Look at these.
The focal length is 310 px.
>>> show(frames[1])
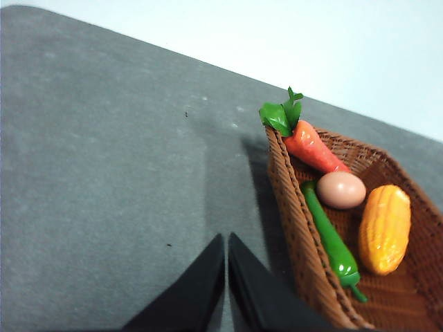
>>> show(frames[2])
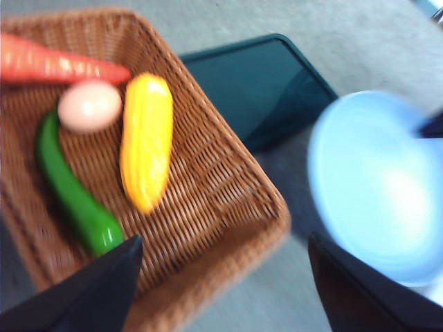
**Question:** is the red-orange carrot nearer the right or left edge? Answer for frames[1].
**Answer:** Right.

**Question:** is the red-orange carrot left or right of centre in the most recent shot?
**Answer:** Left.

